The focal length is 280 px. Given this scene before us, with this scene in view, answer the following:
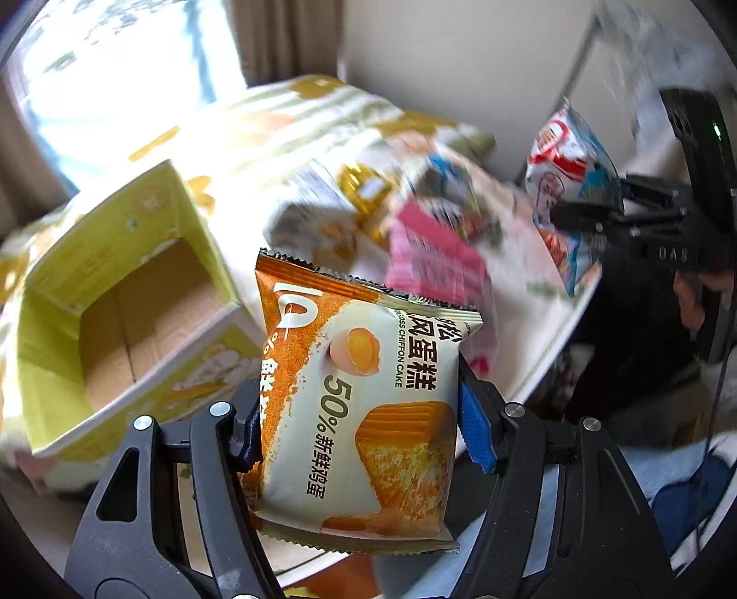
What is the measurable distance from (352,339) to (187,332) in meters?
0.288

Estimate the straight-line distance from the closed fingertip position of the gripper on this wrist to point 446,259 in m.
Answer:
0.128

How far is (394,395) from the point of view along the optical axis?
0.275 feet

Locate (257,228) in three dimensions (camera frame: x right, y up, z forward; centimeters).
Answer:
(-15.6, 7.4, 37.2)

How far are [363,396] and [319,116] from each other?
100.9cm

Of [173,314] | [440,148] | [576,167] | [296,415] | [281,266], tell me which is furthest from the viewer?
[440,148]

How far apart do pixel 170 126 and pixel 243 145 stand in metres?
0.495

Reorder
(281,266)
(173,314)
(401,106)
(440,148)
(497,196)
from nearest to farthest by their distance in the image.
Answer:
(281,266) → (173,314) → (497,196) → (440,148) → (401,106)

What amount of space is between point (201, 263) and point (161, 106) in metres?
1.305

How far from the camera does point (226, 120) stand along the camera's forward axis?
85.2 cm

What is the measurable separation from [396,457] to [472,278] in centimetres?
19.4

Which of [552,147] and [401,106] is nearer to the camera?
[552,147]

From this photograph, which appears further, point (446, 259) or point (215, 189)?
point (215, 189)

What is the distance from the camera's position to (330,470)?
0.218ft

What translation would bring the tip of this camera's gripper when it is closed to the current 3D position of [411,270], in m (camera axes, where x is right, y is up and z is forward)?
(0.031, 0.043, 0.079)

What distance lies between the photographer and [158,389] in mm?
152

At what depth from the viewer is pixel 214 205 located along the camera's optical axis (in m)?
0.651

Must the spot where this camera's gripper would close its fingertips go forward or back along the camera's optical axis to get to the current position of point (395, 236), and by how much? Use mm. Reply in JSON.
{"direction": "forward", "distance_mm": 90}

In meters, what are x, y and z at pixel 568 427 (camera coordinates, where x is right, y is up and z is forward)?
(0.063, -0.046, 0.064)

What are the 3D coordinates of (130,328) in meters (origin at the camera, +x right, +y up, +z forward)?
(-0.322, -0.063, 0.280)

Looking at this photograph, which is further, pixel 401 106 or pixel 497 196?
pixel 401 106

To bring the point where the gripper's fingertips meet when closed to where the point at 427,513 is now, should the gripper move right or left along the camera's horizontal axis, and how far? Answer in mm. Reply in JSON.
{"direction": "right", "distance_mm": 18}

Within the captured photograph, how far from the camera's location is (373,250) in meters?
0.338

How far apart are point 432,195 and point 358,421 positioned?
329 mm

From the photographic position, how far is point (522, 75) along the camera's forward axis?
0.586 metres

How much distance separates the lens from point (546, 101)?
1.907 feet

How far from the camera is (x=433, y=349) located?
98 millimetres
